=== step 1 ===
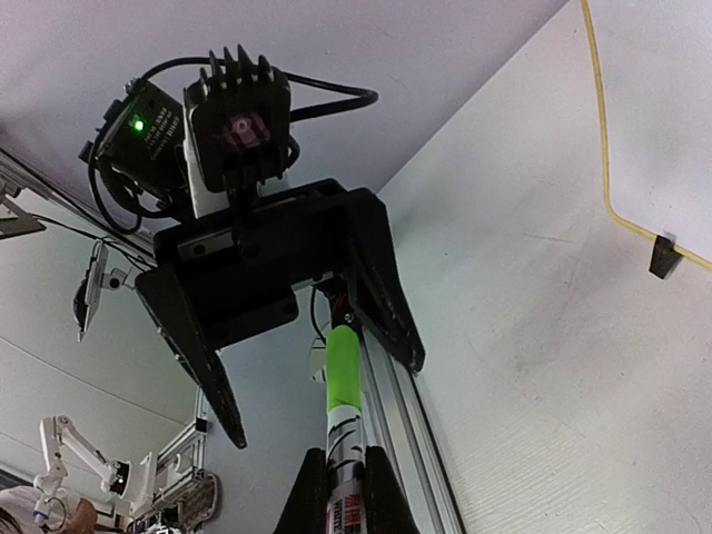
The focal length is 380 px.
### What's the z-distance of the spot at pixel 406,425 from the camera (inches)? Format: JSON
{"estimate_in": 14.7}

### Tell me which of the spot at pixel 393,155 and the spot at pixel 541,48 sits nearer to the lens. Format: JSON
{"estimate": "spot at pixel 541,48"}

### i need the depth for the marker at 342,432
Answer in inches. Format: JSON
{"estimate_in": 3.9}

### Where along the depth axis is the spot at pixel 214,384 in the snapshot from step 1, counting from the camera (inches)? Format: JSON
{"estimate_in": 5.2}

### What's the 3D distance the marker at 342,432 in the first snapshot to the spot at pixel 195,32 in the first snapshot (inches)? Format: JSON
{"estimate_in": 24.7}

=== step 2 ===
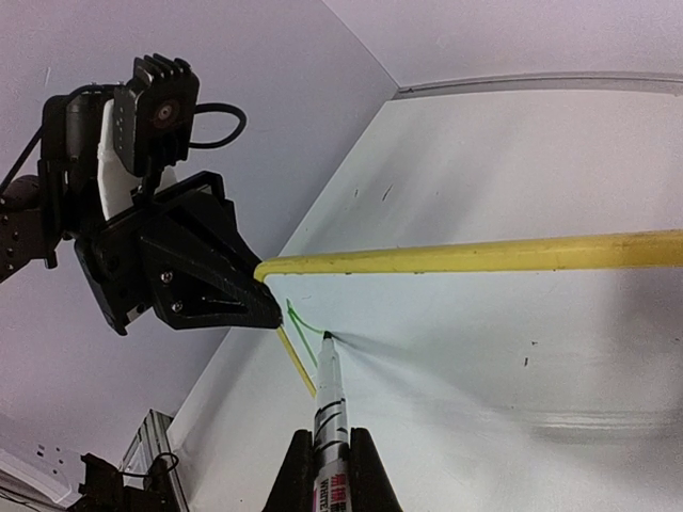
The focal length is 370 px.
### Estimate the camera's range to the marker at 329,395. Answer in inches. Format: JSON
{"estimate_in": 4.1}

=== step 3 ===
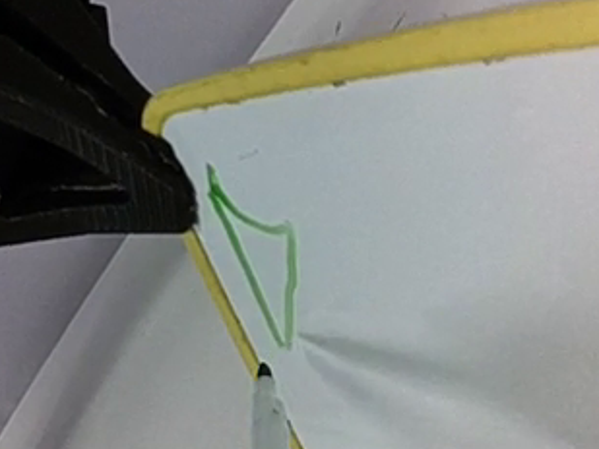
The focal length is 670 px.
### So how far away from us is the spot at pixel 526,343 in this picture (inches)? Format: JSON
{"estimate_in": 4.0}

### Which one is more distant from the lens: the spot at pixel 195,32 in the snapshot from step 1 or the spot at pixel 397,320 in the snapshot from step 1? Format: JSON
{"estimate": "spot at pixel 195,32 in the snapshot from step 1"}

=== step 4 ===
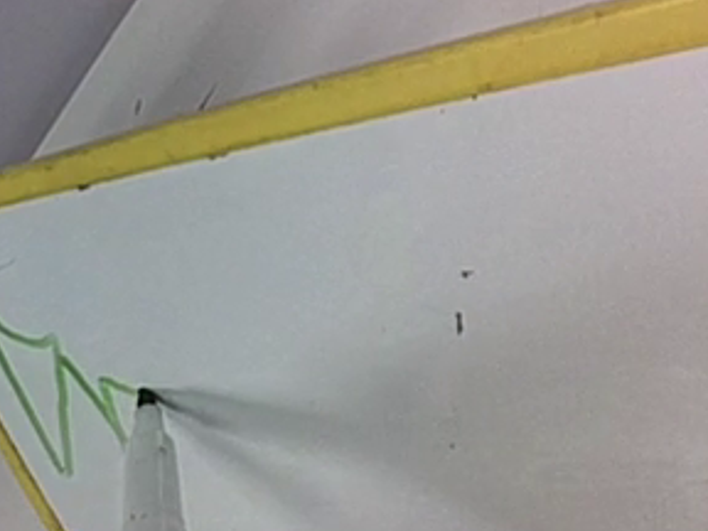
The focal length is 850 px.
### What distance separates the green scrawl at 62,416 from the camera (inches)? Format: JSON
{"estimate_in": 6.4}

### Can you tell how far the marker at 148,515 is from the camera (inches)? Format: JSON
{"estimate_in": 4.3}

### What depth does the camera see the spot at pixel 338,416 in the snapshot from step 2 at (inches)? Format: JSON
{"estimate_in": 3.8}

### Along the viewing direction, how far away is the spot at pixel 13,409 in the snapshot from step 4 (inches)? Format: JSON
{"estimate_in": 6.7}

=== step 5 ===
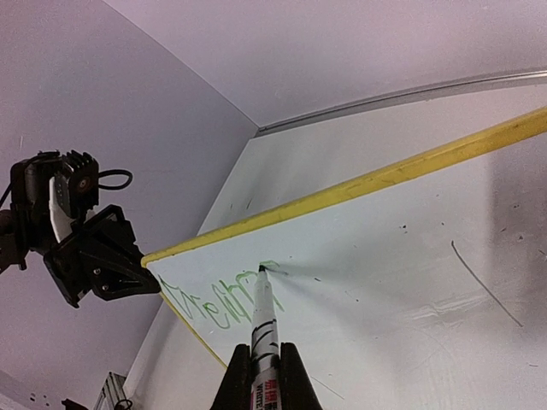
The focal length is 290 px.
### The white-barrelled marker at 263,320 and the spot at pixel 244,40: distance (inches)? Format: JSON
{"estimate_in": 21.3}

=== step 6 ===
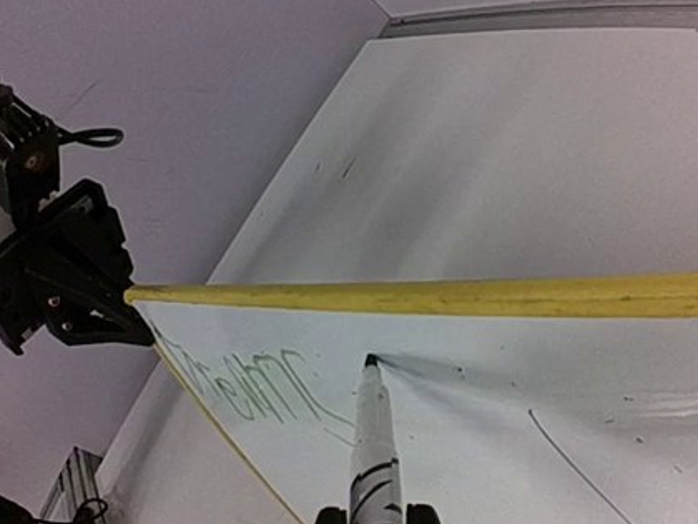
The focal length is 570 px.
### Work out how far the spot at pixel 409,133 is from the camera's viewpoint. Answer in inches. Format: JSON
{"estimate_in": 21.6}

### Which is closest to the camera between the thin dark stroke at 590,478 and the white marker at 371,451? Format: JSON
{"estimate": "white marker"}

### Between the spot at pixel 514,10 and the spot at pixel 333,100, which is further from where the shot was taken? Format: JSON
{"estimate": "spot at pixel 333,100"}

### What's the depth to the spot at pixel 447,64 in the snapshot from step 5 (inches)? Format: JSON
{"estimate_in": 13.6}

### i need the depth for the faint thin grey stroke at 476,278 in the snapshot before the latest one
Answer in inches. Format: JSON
{"estimate_in": 3.7}

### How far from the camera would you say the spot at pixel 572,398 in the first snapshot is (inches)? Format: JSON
{"estimate_in": 10.4}

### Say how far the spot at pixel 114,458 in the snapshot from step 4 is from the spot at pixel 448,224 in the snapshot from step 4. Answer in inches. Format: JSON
{"estimate_in": 3.7}

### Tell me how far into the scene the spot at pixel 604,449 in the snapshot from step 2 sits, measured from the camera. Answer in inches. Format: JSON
{"estimate_in": 6.6}

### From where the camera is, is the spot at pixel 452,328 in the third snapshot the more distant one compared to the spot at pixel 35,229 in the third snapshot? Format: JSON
{"estimate": false}

